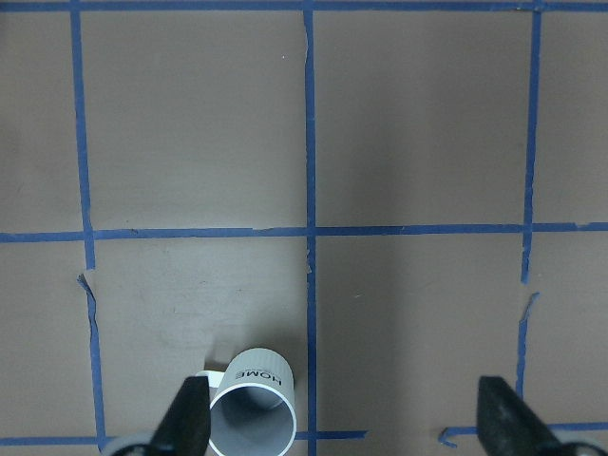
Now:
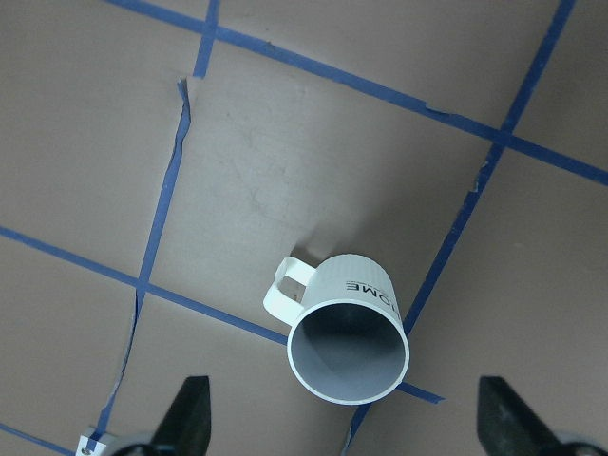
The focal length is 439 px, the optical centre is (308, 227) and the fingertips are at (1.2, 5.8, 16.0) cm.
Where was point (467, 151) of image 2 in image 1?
[293, 248]
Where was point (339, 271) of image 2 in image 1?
[235, 367]
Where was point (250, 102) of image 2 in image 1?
[133, 272]
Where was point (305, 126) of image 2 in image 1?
[177, 274]
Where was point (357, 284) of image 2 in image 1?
[243, 372]
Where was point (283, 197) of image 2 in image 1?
[182, 328]
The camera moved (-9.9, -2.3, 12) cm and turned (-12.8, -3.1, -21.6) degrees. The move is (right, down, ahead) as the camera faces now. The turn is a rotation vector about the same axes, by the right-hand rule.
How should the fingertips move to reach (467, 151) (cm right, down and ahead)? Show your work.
Same point in image 1: (293, 248)
Lens distortion: small
Corrected for the turn = (293, 248) rotated by (12.8, 3.1, 21.6) degrees = (328, 149)
Parallax in x = 328 - 467 = -139 px
Pixels from centre = 328 - 308 = 20 px
Depth = (focal length * move right - pixels from centre * move ahead) / parallax = (439 * (-9.9) - 20 * 12) / (-139) = (-4346.1 - 240) / (-139) = -4586.1 / (-139) = 33.0 cm
Right of the camera = (x - centre x) * depth / focal length = (467 - 308) * 33.0 / 439 = 12.0 cm
Down from the camera = (y - centre y) * depth / focal length = (151 - 227) * 33.0 / 439 = -5.7 cm
From the fingertips = (right, down, depth) - fingertips = (12.0, -5.7, 33.0) - (1.2, 5.8, 16.0) = (10.8, -11.5, 17.0) cm
Is that point where the fingertips would close? no
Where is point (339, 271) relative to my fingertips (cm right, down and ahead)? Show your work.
Same point in image 1: (235, 367)
Lens distortion: small
Corrected for the turn = (235, 367) rotated by (12.8, 3.1, 21.6) degrees = (235, 236)
Parallax in x = 235 - 339 = -104 px
Pixels from centre = 235 - 308 = -73 px
Depth = (focal length * move right - pixels from centre * move ahead) / parallax = (439 * (-9.9) - (-73) * 12) / (-104) = (-4346.1 - (-876)) / (-104) = -3470.1 / (-104) = 33.4 cm
Right of the camera = (x - centre x) * depth / focal length = (339 - 308) * 33.4 / 439 = 2.4 cm
Down from the camera = (y - centre y) * depth / focal length = (271 - 227) * 33.4 / 439 = 3.3 cm
From the fingertips = (right, down, depth) - fingertips = (2.4, 3.3, 33.4) - (1.2, 5.8, 16.0) = (1.2, -2.5, 17.4) cm
Is that point where the fingertips would close? no
